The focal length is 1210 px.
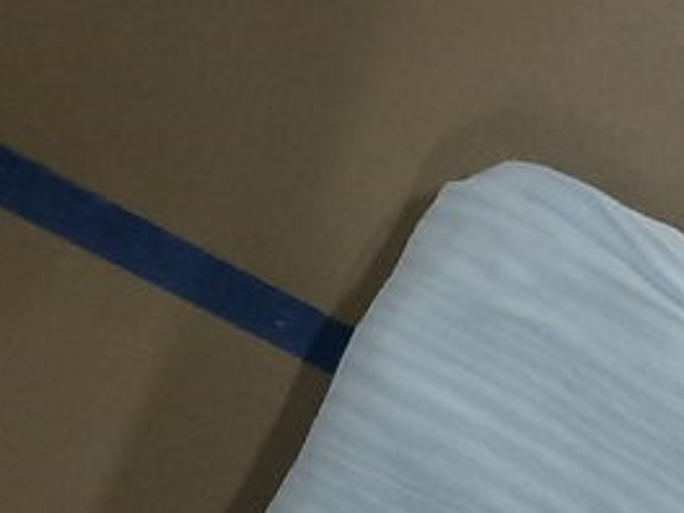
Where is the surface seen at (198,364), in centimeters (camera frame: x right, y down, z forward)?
(-2.7, 2.0, 23.4)

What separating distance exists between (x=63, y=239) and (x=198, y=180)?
27mm

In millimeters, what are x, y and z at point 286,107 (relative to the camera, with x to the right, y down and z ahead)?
(-11, -29, 238)

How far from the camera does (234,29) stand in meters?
0.24

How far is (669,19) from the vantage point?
0.837 ft

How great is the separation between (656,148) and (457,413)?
0.242 feet

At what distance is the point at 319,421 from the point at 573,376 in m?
0.05

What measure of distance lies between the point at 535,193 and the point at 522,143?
0.02 meters

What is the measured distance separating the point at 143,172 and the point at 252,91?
0.084 ft

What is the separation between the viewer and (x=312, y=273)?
239 mm

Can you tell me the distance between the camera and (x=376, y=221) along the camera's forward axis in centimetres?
24.2

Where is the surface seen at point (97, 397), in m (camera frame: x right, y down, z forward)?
(-0.044, 0.026, 0.230)

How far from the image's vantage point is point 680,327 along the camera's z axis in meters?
0.24

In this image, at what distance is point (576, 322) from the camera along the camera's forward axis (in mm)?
235

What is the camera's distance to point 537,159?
249 millimetres

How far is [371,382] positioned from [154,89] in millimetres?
69

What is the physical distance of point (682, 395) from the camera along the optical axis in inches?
9.40

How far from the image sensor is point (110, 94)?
0.758 ft
